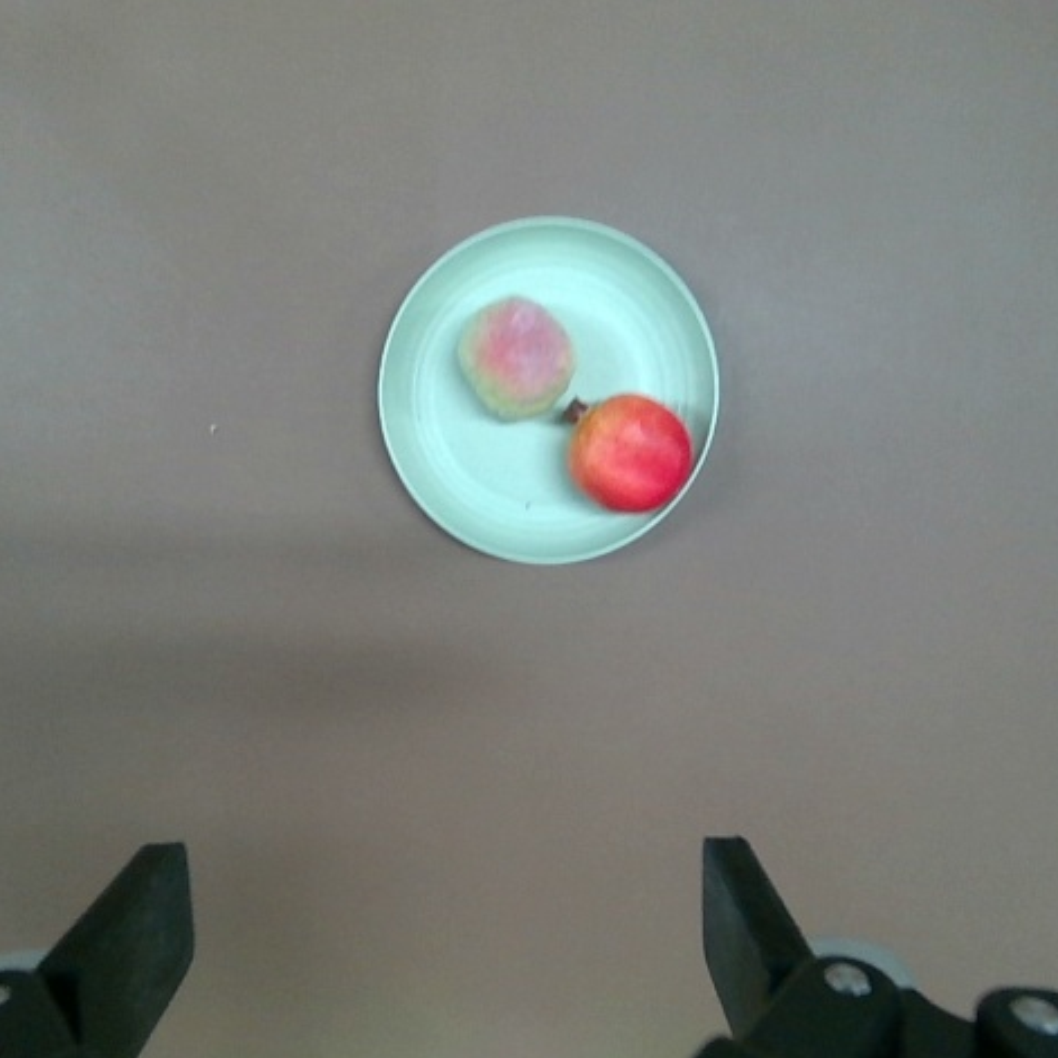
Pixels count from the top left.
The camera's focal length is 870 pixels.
### depth from camera for the pale green plate
I need it in inches.
23.7

### How much jaw opening does the red apple seen at (630, 448) require? I need it in inches.
3.0

### Can I get the width of the pale green plate? I need it in inches.
9.0

